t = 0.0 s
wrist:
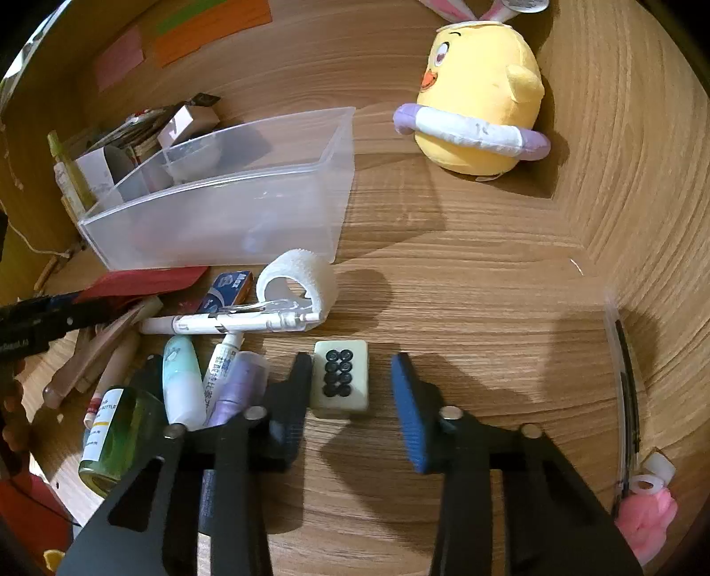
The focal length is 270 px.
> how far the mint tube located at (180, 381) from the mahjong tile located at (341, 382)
0.08 meters
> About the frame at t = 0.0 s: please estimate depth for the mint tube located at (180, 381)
0.11 meters
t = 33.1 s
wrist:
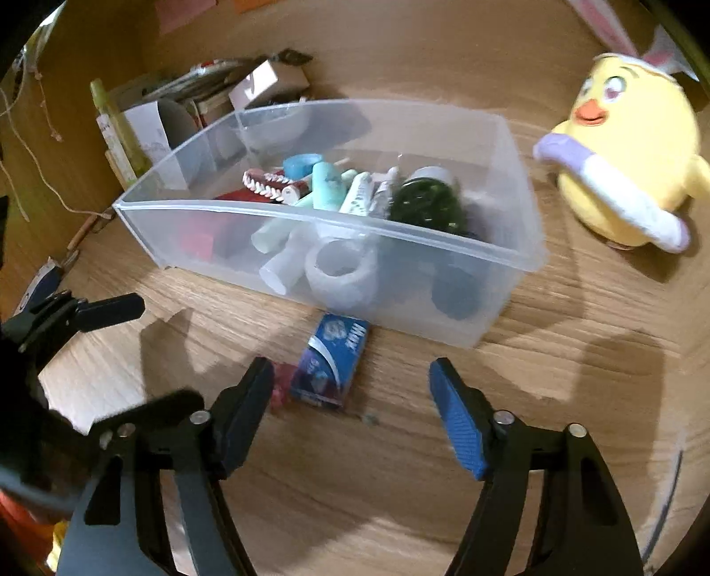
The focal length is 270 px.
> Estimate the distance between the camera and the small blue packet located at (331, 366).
0.13 meters
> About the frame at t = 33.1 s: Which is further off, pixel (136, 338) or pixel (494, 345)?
pixel (136, 338)
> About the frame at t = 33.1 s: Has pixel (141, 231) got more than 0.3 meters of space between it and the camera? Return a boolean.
false
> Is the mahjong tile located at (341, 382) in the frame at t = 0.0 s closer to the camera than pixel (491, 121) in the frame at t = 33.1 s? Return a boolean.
true
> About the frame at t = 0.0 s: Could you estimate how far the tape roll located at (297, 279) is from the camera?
0.12 meters
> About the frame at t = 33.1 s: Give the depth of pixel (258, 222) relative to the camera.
0.11 meters
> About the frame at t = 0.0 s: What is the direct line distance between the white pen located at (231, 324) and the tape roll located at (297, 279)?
0.04 meters
